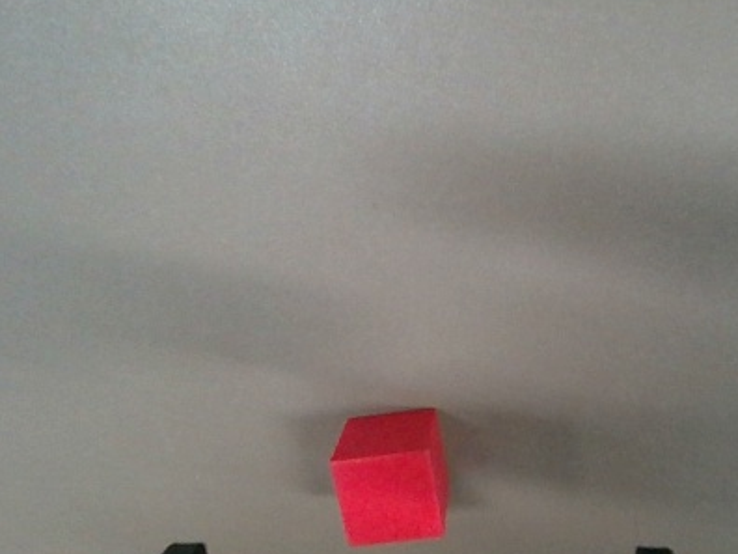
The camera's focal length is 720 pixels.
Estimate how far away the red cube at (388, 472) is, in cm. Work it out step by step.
Actual size ≈ 4.4 cm
Endpoints: (381, 414), (397, 540)
Size in pixels = sqrt((397 - 381)^2 + (540 - 414)^2) = 127 px
Depth = focal length * actual size / size in pixels = 720 * 4.4 / 127 = 24.9 cm
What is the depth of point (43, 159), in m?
0.248
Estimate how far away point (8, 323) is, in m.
0.266
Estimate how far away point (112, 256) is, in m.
0.256
